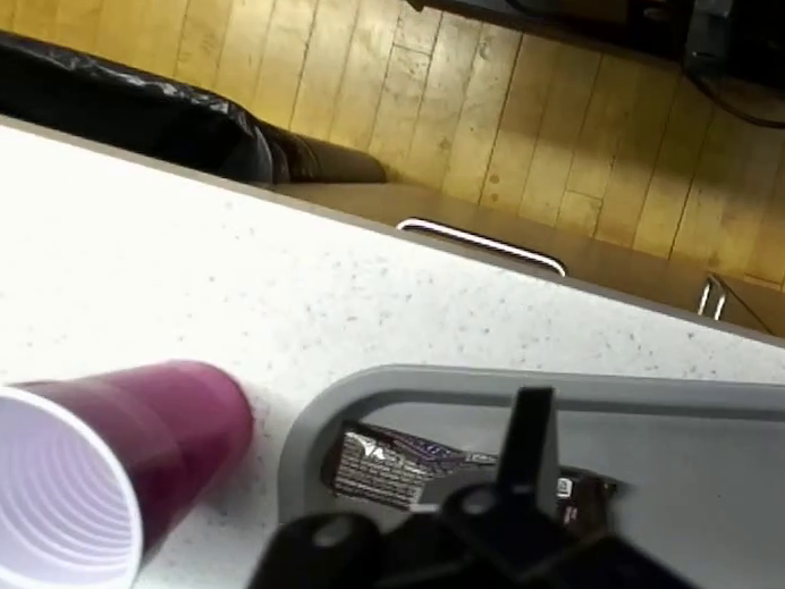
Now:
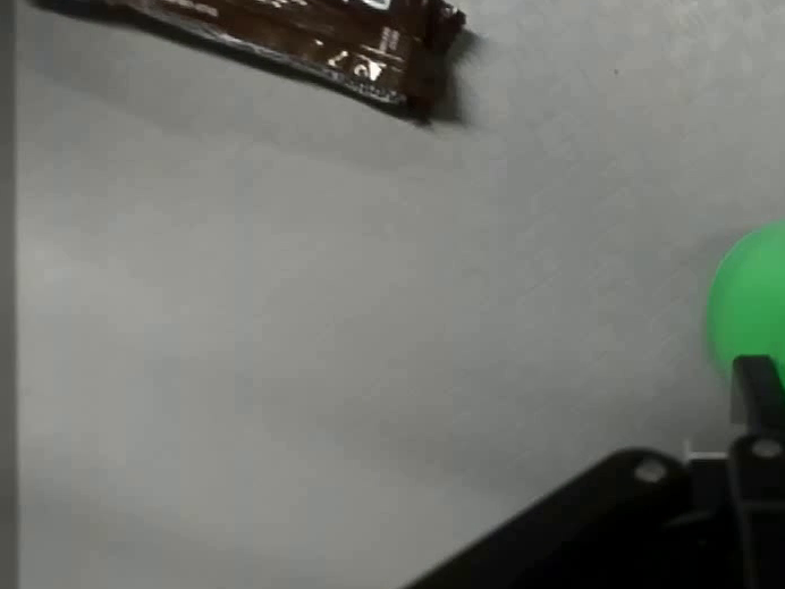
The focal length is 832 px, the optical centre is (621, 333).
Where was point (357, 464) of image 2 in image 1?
out of view
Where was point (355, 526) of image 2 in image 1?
out of view
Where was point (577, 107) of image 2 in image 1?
[695, 522]
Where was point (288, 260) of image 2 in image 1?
out of view
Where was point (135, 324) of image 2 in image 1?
out of view
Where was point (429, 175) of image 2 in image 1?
hidden
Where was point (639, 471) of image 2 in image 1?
on the gripper
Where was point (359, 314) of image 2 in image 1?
out of view
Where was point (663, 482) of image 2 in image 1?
on the gripper
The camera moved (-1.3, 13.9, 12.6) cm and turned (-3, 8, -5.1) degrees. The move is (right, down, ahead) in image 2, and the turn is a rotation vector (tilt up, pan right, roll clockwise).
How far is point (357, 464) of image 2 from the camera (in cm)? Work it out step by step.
Match in image 1: out of view, so can't triangulate
Estimated depth: about 28.2 cm
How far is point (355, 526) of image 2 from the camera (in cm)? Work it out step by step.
Match in image 1: out of view, so can't triangulate
Estimated depth: about 28.7 cm
